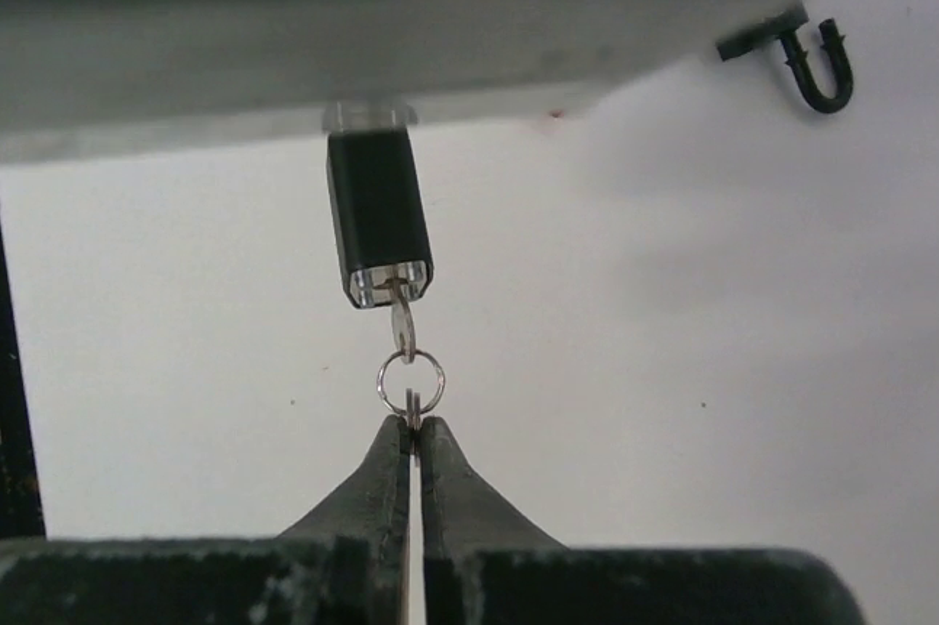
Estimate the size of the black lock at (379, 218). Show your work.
Physical span ≈ 3.6 cm
Edge pixels: (367, 130), (391, 303)
Apparent span = sqrt((391 - 367)^2 + (303 - 130)^2) = 175 px
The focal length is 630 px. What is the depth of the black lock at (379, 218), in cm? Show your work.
Depth = focal length * physical span / apparent span = 630 * 3.6 / 175 = 13.0 cm
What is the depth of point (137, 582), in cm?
3.3
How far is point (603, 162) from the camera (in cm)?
34.1
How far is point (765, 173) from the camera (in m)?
0.361
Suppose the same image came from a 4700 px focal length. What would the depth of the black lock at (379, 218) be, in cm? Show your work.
Depth = focal length * physical span / apparent span = 4700 * 3.6 / 175 = 96.7 cm
